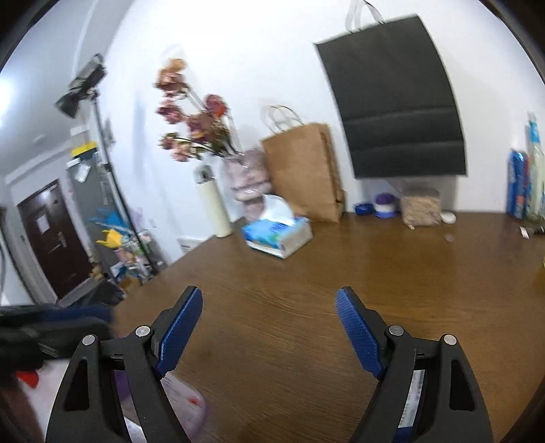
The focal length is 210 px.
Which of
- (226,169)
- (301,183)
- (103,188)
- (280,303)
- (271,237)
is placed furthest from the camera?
(103,188)

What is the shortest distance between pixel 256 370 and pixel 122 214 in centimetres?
258.2

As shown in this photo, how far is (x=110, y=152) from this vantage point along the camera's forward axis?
158.1 cm

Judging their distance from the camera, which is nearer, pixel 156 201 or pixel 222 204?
pixel 222 204

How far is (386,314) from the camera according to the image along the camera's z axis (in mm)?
231

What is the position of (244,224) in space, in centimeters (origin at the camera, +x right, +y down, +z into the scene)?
(-8.8, -2.5, 72.6)

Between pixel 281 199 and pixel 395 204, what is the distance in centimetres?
29.1

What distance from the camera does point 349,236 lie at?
446 mm

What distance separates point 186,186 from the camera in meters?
1.004

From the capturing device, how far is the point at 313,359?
0.212 metres

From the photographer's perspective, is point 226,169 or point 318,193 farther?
point 226,169

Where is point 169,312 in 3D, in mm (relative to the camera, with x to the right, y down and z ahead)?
(-47, 38, 85)

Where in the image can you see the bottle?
(184, 405)

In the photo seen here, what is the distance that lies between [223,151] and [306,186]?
0.277 meters

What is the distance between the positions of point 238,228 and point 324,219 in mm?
296

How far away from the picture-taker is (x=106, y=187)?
201.9 centimetres

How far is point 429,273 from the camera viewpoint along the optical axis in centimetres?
25.7

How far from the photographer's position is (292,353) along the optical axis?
0.746 ft
